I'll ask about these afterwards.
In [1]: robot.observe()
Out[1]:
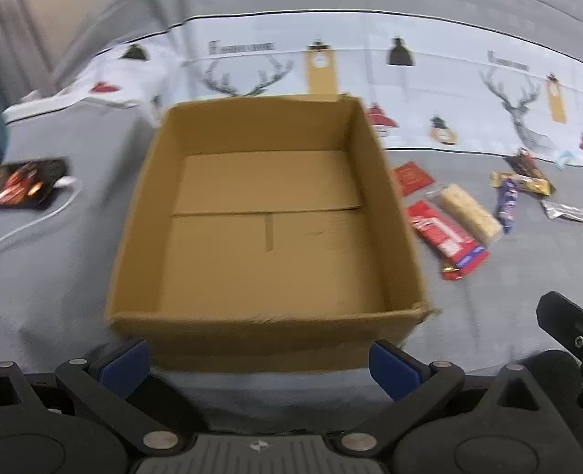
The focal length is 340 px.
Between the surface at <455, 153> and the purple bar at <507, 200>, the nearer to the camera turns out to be the purple bar at <507, 200>.
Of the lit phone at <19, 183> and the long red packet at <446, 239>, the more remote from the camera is the long red packet.
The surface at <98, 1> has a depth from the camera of 522 mm.
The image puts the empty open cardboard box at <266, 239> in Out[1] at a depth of 432 mm.
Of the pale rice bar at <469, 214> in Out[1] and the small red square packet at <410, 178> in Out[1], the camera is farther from the small red square packet.
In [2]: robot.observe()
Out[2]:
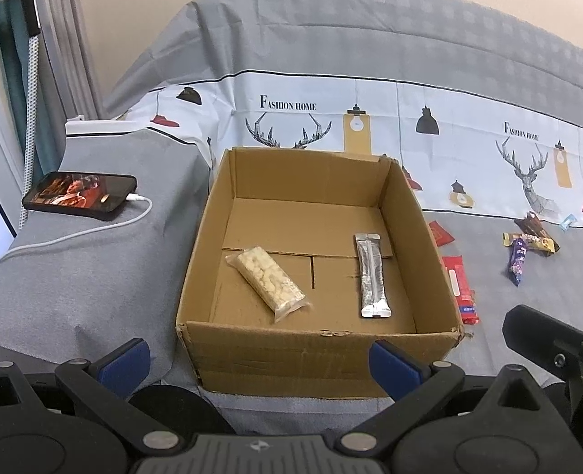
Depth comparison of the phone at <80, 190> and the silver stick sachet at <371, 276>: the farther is the silver stick sachet.
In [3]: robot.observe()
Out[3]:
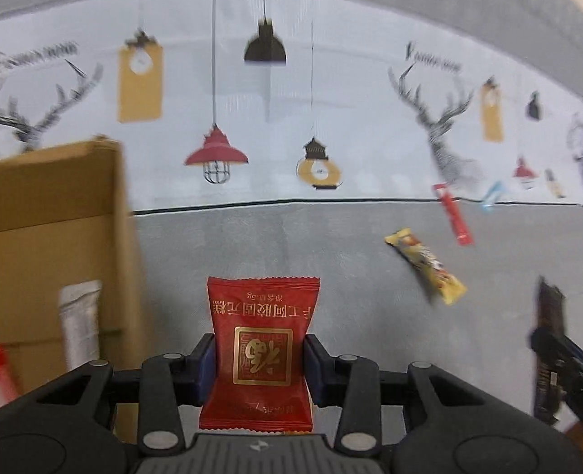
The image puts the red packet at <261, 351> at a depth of 144 mm.
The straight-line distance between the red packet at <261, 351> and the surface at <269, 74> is 387 mm.
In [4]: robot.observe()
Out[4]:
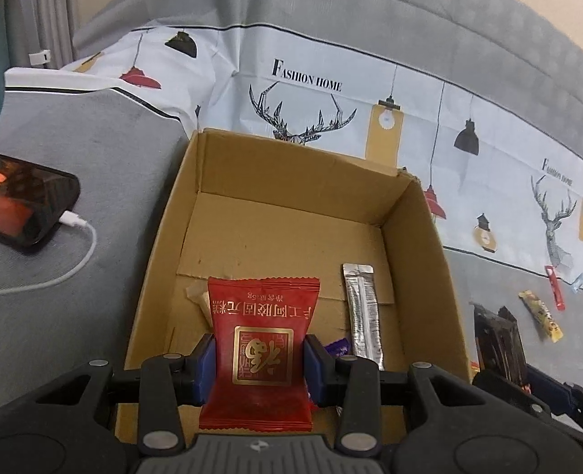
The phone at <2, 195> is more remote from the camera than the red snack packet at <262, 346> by 53 mm.
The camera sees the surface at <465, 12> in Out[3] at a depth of 449 mm.
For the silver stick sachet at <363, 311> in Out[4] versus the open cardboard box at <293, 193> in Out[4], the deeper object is the open cardboard box.
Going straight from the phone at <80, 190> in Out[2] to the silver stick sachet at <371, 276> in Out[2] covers 411 mm.
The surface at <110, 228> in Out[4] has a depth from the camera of 253 mm.
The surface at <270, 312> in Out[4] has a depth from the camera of 152 mm.
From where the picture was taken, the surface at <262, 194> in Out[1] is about 481 mm away.
